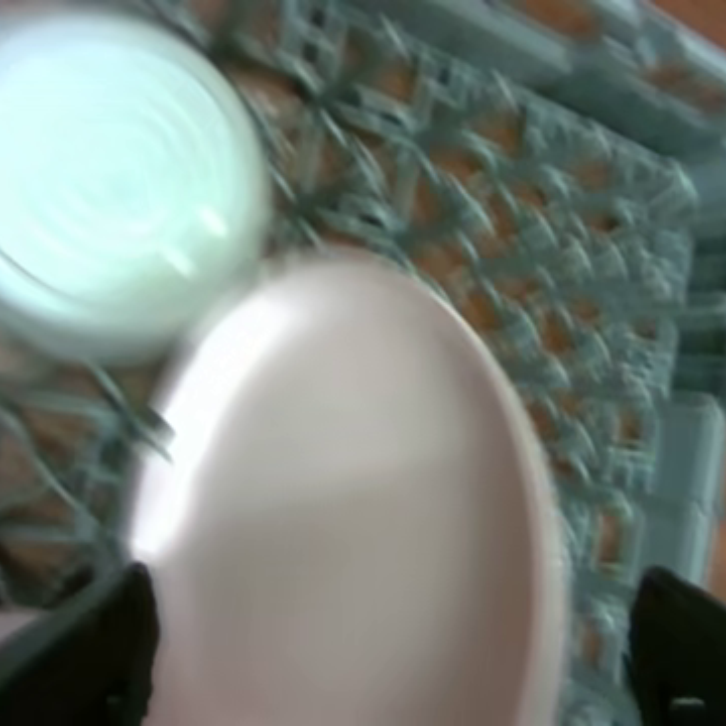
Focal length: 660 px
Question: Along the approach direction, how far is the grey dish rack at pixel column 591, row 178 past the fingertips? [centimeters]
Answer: 32.0 cm

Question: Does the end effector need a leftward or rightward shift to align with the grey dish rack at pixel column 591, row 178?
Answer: right

